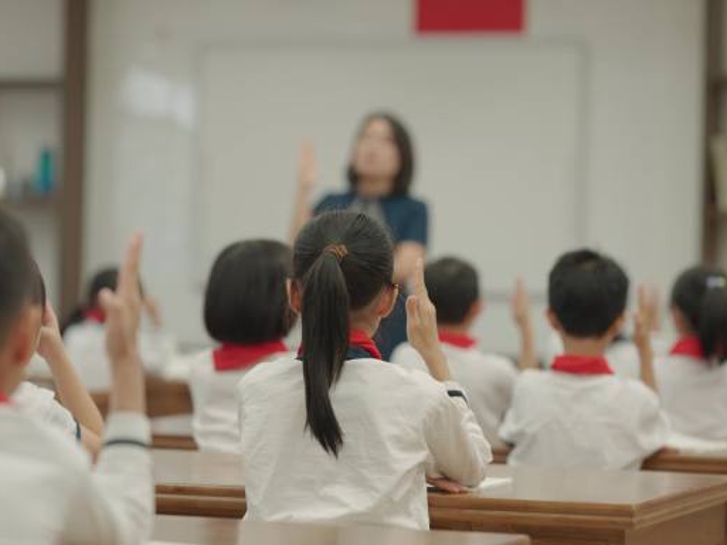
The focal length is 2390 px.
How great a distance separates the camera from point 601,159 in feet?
36.4

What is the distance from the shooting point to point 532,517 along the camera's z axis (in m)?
3.41

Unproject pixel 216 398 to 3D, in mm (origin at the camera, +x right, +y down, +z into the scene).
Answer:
(-320, 274, 5186)

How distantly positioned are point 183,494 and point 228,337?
1554mm

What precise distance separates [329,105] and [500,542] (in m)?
8.82

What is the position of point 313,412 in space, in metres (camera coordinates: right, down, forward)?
(-0.07, 0.19, 3.29)

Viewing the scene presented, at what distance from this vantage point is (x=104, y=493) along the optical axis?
225 cm

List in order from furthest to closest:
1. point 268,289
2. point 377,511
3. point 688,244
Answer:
1. point 688,244
2. point 268,289
3. point 377,511

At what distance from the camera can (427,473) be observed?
140 inches

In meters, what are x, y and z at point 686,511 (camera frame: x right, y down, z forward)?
(0.49, 0.36, 3.63)

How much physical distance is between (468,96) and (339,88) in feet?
2.13

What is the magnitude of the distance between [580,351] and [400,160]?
2.37 metres

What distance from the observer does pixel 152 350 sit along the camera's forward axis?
9.65 meters

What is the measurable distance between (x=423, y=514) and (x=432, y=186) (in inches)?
318

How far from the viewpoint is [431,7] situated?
1133cm

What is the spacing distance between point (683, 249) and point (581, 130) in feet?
2.38

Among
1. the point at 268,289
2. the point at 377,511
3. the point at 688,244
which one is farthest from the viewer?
the point at 688,244

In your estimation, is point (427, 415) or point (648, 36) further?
point (648, 36)

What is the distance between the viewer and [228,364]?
17.1ft

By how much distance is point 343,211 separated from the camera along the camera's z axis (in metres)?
3.62

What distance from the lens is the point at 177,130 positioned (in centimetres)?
1176

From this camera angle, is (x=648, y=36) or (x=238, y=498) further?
(x=648, y=36)

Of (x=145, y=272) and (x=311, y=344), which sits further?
(x=145, y=272)
